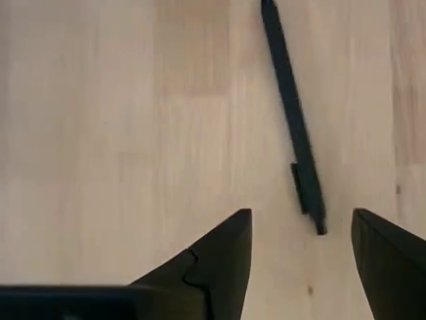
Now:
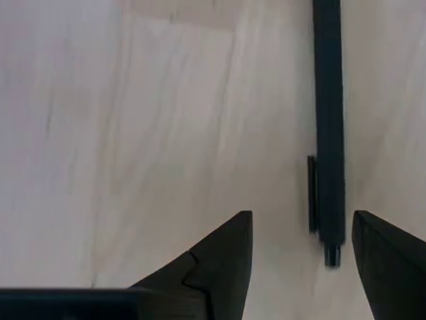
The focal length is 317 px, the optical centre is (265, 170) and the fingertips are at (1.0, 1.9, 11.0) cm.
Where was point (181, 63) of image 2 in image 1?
[199, 122]
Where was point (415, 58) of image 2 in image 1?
[347, 87]
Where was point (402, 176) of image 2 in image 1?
[357, 165]
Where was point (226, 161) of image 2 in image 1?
[237, 178]
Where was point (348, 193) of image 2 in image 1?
[322, 182]
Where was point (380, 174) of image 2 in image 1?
[342, 166]
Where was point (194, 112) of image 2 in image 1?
[212, 151]
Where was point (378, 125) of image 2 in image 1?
[333, 134]
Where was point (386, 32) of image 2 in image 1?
[325, 74]
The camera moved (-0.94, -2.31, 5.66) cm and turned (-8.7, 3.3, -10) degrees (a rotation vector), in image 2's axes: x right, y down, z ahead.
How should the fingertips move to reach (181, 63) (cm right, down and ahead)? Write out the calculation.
In image 1: (199, 122)
Lens distortion: small
Without the rotation = (199, 122) rotated by (8.7, -3.3, 10) degrees = (191, 57)
Parallax in x = 191 - 181 = 10 px
Pixels from centre = 191 - 265 = -74 px
Depth = (focal length × move right - pixels from centre × move ahead) / parallax = (317 × (-0.94) - (-74) × 5.66) / 10 = (-297.98 - (-418.84)) / 10 = 120.86 / 10 = 12.1 cm
Right of the camera = (x - centre x) × depth / focal length = (181 - 265) × 12.1 / 317 = -3.2 cm
Down from the camera = (y - centre y) × depth / focal length = (63 - 170) × 12.1 / 317 = -4.1 cm
Offset = (right, down, depth) - fingertips = (-3.2, -4.1, 12.1) - (1.0, 1.9, 11.0) = (-4.2, -6.0, 1.1) cm
Between the fingers? no
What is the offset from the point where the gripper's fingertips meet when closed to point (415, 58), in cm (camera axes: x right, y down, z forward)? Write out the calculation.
In image 1: (347, 87)
Lens distortion: small
Without the rotation = (347, 87) rotated by (8.7, -3.3, 10) degrees = (349, 50)
Parallax in x = 349 - 415 = -66 px
Pixels from centre = 349 - 265 = 84 px
Depth = (focal length × move right - pixels from centre × move ahead) / parallax = (317 × (-0.94) - 84 × 5.66) / (-66) = (-297.98 - 475.44) / (-66) = -773.42 / (-66) = 11.7 cm
Right of the camera = (x - centre x) × depth / focal length = (415 - 265) × 11.7 / 317 = 5.5 cm
Down from the camera = (y - centre y) × depth / focal length = (58 - 170) × 11.7 / 317 = -4.1 cm
Offset = (right, down, depth) - fingertips = (5.5, -4.1, 11.7) - (1.0, 1.9, 11.0) = (4.5, -6.0, 0.7) cm
Between the fingers? no
